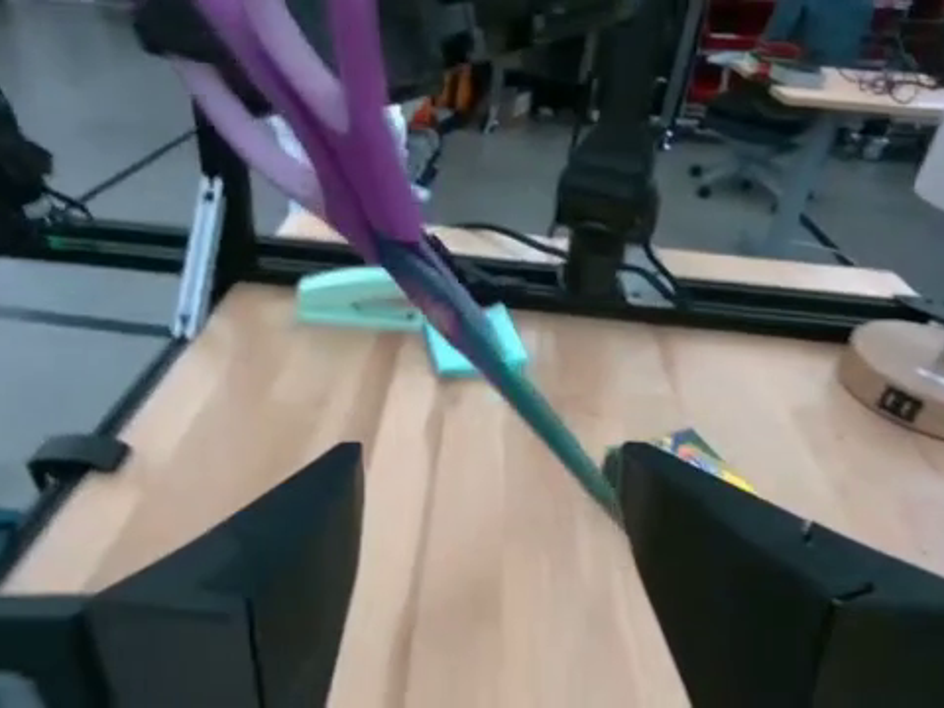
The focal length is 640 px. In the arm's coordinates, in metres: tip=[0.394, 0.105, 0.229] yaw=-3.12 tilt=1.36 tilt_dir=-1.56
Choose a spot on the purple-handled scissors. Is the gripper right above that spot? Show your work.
Purple-handled scissors: pixel (351, 187)
Where the gripper would land: below the picture
Offset right in the picture ≈ -0.030 m
Offset up in the picture ≈ 0.069 m
Picture right, in the arm's axes = (cos(yaw), sin(yaw)) = (cos(-3.12), sin(-3.12)) = (-1.000, -0.022)
Picture up, in the arm's axes = (-sin(yaw), cos(yaw)) = (0.022, -1.000)
Move = offset right × picture right + offset up × picture up = -0.030 × (-1.000, -0.022) + 0.069 × (0.022, -1.000) = (0.032, -0.068) m
Goal = tip + move = (0.394, 0.105) + (0.032, -0.068) = (0.426, 0.037) m
Length of the move = √(0.032² + (-0.068)²) = 0.075 m
Lined up (within 0.02 m)? 0.075 ≥ 0.02, so no
